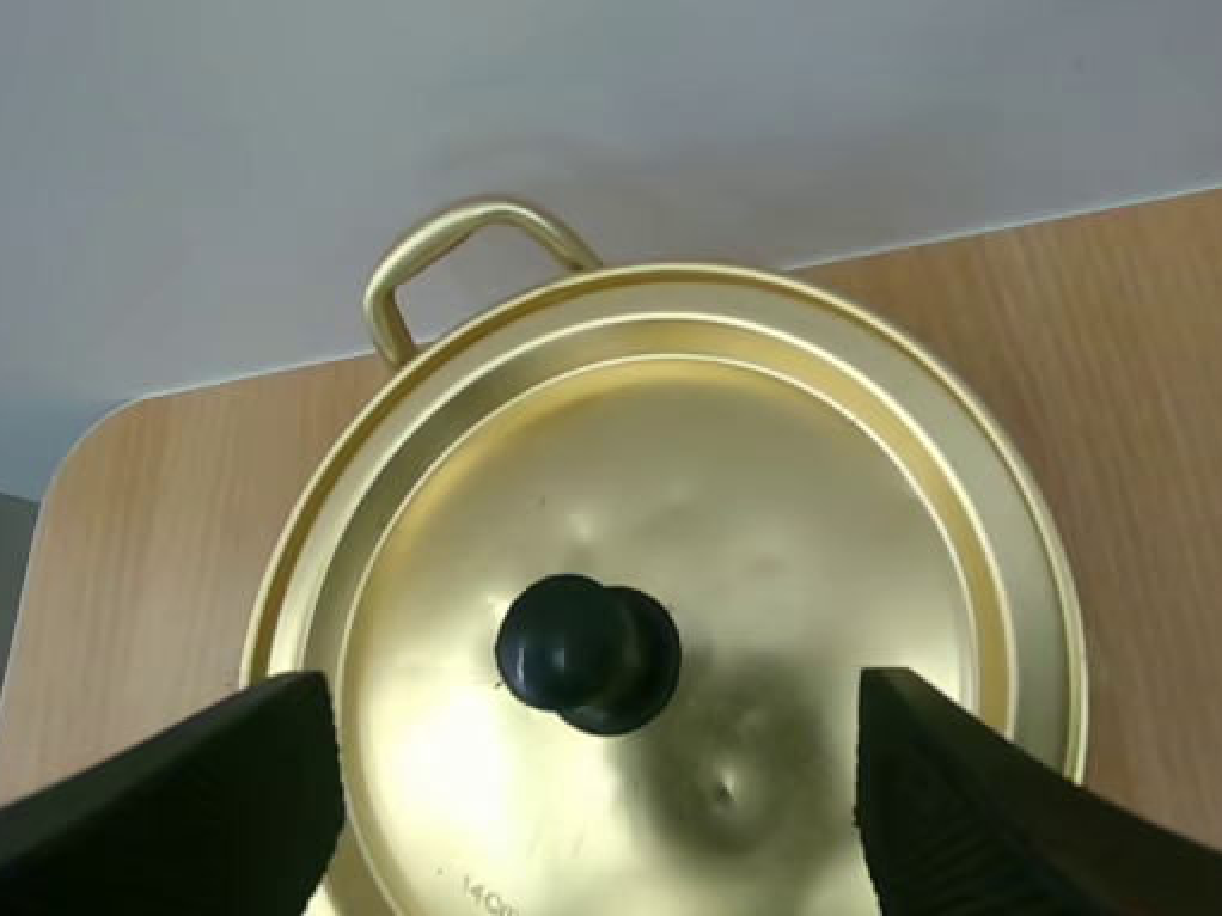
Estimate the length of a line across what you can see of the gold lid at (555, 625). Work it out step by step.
Actual span ≈ 17.0 cm
Endpoints: (252, 625), (1082, 625)
Span in pixels = 1082 - 252 = 830 px
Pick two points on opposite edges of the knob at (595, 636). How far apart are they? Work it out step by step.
Actual span ≈ 2.5 cm
Endpoints: (567, 721), (612, 587)
Span in pixels = √((612 - 567)² + (721 - 587)²) = 141 px
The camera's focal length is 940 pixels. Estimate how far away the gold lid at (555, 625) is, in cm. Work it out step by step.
Distance from the camera = focal length × actual span / span in pixels = 940 × 17.0 / 830 = 19.3 cm
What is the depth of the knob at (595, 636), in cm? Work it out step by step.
Distance from the camera = focal length × actual span / span in pixels = 940 × 2.5 / 141 = 16.7 cm
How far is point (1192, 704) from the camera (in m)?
0.214
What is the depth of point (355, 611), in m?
0.204
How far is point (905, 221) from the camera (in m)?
0.265
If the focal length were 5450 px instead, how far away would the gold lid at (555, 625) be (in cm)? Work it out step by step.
Distance from the camera = focal length × actual span / span in pixels = 5450 × 17.0 / 830 = 111.6 cm
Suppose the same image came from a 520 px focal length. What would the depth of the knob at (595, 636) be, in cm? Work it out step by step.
Distance from the camera = focal length × actual span / span in pixels = 520 × 2.5 / 141 = 9.2 cm
